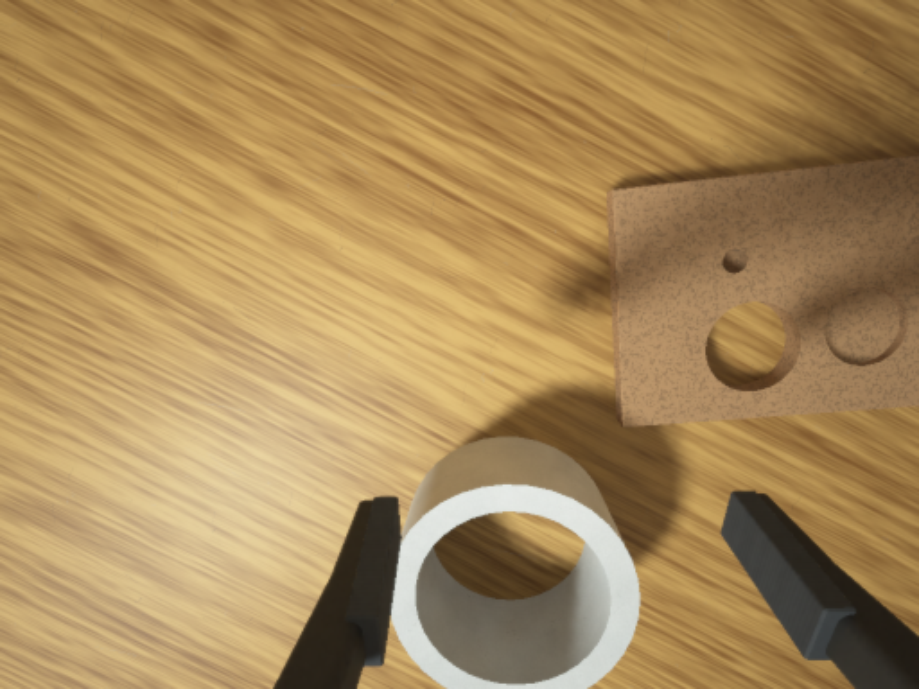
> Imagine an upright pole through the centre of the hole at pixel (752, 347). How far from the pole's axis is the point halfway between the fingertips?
9.5 cm
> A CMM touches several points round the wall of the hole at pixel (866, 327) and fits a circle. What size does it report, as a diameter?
3.2 cm
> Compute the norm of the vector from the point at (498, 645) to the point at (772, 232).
21.0 cm
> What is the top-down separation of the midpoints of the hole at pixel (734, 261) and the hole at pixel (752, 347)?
3.7 cm
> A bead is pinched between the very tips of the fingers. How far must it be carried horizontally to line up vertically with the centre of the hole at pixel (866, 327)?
14.0 cm
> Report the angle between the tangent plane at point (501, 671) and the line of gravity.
0°
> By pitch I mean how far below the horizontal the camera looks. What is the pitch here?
79°
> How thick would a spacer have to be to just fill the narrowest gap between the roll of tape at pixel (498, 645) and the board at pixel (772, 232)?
2.8 cm
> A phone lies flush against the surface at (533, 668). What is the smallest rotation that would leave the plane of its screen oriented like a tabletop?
90°
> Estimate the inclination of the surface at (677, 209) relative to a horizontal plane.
0°
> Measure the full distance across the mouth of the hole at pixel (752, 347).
3.8 cm
